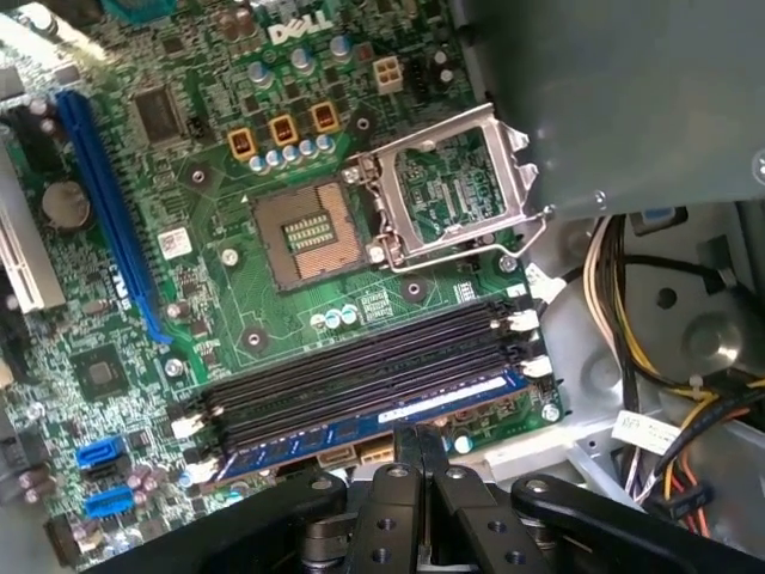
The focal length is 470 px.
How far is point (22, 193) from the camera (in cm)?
20.1
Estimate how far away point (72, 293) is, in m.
0.208
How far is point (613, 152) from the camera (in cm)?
12.7
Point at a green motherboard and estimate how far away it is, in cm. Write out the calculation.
Position in the image: (234, 108)
Endpoints: (60, 285), (525, 279)
Size in the image = √((525 - 60)² + (285 - 279)²) = 465 px
Physical size ≈ 20.7 cm
Distance = focal length × physical size / size in the image = 470 × 20.7 / 465 = 20.9 cm
